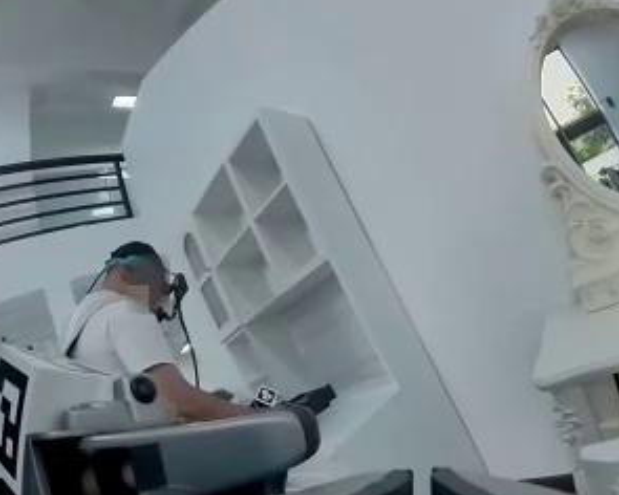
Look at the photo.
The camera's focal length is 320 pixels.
**Question:** Tell me how far into the scene the surface at [552, 145] sits, measured from the camera.
**Answer:** The surface at [552, 145] lies at roughly 69.1cm from the camera.

**Question:** I want to know how far the surface at [588, 250] is from the camera.
**Answer:** The surface at [588, 250] appears at a camera distance of 64.1cm.

**Question:** Is it more than 46cm from the camera to the surface at [447, 399]? Write 1 for yes and 0 for no.
**Answer:** 1

**Question:** For the surface at [265, 435] and the surface at [309, 82], which is farther from the camera?
**Answer:** Of the surface at [265, 435] and the surface at [309, 82], the camera is farther from the surface at [309, 82].

**Question:** Report the depth value at the surface at [152, 481].
**Answer:** The camera sees the surface at [152, 481] at a depth of 10.6cm.

**Question:** Estimate depth: the surface at [382, 326].
**Answer:** In this image, the depth of the surface at [382, 326] is roughly 104.3cm.

**Question:** Not the pixel distance, the real one: how far is the surface at [447, 399] from the surface at [552, 145]?
**Answer:** Measured in 3D, the distance from the surface at [447, 399] to the surface at [552, 145] is 97.1cm.

